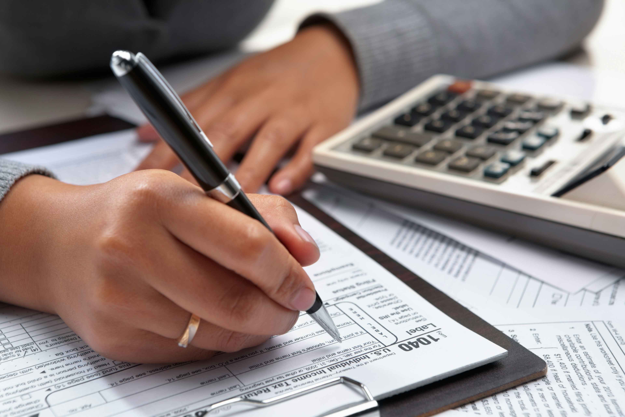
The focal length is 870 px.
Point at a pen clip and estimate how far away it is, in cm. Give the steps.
Location: (170, 92)
Opposite edges: (138, 53), (212, 147)
Size in the image = sqrt((212 - 138)^2 + (147 - 53)^2) = 120 px
True size ≈ 4.0 cm
Depth = focal length * true size / size in the image = 870 * 4.0 / 120 = 29.0 cm
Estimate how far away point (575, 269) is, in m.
0.402
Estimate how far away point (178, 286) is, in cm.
31.0
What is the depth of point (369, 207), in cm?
47.6
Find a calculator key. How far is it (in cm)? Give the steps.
Location: (402, 135)
Opposite edges: (374, 131), (430, 140)
Size in the image = sqrt((430 - 374)^2 + (140 - 131)^2) = 57 px
True size ≈ 3.1 cm
Depth = focal length * true size / size in the image = 870 * 3.1 / 57 = 47.3 cm
